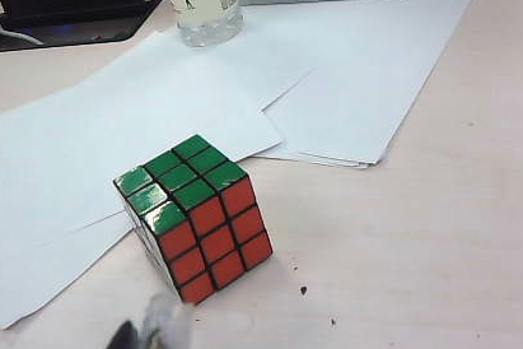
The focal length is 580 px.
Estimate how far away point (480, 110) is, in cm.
37.6
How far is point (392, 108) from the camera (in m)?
0.400
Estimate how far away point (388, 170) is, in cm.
35.3
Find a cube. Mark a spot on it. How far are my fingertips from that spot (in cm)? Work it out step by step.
Where the fingertips would meet: pixel (139, 330), depth ≈ 9.6 cm
Cube: pixel (190, 201), depth ≈ 28.8 cm
Ahead = object depth - fingertip depth = 28.8 - 9.6 = 19.2 cm
Right of the fingertips ≈ 0.7 cm
Down from the fingertips ≈ 1.1 cm
Straight-line distance = sqrt(ahead^2 + right^2 + down^2) = sqrt(19.2^2 + 0.7^2 + 1.1^2) = 19.2 cm
